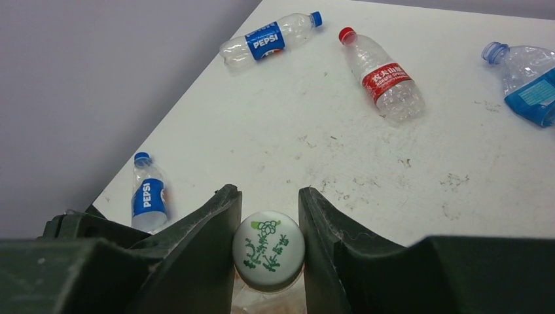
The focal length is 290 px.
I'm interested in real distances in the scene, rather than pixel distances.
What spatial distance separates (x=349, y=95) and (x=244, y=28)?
37.5cm

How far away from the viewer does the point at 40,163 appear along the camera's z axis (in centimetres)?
53.4

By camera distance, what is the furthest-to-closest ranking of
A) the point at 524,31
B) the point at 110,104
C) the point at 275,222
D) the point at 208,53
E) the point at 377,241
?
the point at 208,53 → the point at 110,104 → the point at 524,31 → the point at 275,222 → the point at 377,241

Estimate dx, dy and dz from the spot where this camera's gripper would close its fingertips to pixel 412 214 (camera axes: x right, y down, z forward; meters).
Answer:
(0.195, 0.063, 0.246)

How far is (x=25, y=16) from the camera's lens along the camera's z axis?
446mm

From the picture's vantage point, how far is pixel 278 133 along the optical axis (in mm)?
540

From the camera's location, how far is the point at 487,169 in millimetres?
394

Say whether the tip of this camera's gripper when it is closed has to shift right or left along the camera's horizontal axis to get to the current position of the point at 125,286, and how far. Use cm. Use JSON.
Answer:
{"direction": "left", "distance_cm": 1.8}

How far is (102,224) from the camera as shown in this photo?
0.15m

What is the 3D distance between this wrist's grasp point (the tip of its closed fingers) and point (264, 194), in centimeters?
34.0

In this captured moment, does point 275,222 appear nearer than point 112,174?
Yes

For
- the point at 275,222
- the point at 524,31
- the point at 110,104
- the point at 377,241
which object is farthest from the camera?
the point at 110,104

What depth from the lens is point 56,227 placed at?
14.5cm

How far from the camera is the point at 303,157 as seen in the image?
497 mm

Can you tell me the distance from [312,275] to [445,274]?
0.253 ft

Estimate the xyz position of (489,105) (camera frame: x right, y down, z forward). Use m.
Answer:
(0.334, -0.079, 0.438)

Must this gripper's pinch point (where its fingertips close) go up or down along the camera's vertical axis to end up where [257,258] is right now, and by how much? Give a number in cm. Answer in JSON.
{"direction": "down", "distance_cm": 1.8}

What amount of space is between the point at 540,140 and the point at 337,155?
0.918 ft

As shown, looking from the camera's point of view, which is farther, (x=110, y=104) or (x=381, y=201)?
(x=110, y=104)

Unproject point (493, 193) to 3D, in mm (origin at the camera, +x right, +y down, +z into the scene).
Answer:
(294, 49, 377)

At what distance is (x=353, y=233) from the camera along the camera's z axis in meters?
0.08

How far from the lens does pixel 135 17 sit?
1.892ft

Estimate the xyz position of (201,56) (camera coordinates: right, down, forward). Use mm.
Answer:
(-194, -261, 739)

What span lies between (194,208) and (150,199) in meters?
0.08

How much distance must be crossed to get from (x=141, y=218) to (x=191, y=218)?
0.44 meters

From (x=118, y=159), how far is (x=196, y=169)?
231mm
